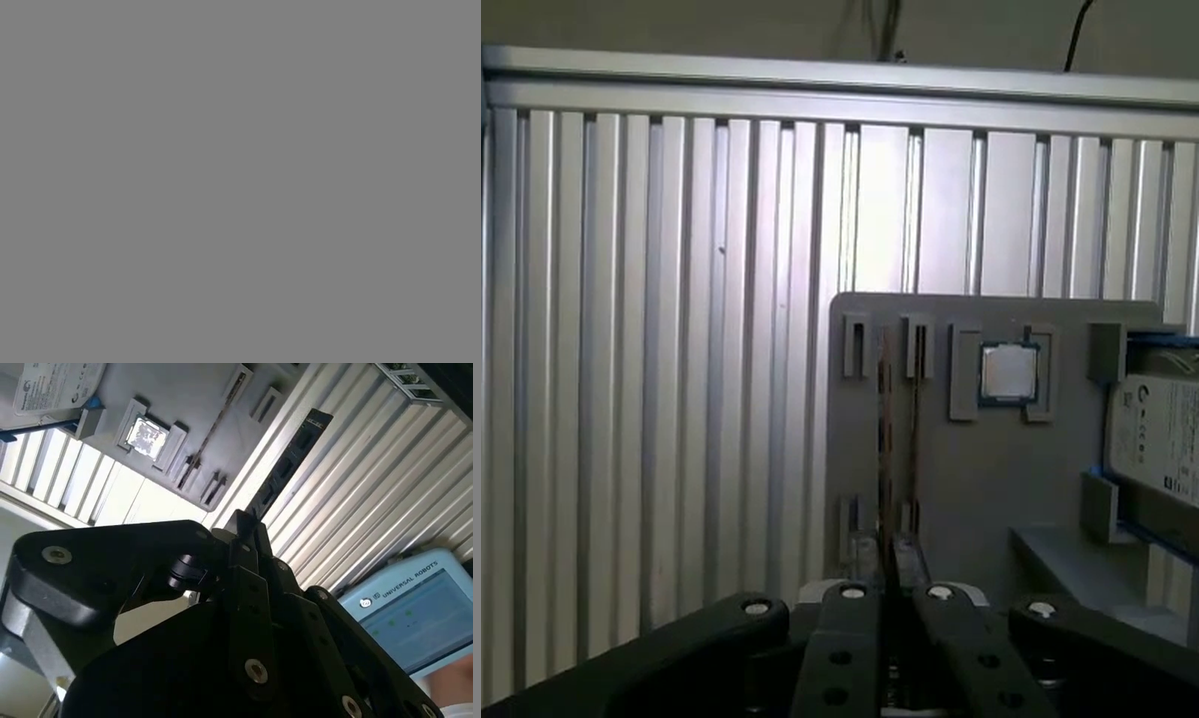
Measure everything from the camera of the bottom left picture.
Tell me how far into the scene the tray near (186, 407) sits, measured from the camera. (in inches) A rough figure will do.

roughly 12 in

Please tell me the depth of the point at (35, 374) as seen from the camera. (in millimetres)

roughly 200 mm

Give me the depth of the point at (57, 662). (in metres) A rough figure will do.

roughly 0.06 m

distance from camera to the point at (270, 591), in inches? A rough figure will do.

roughly 4 in

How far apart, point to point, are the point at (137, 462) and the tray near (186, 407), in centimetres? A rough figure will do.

roughly 8 cm

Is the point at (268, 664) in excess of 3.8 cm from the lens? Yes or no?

yes

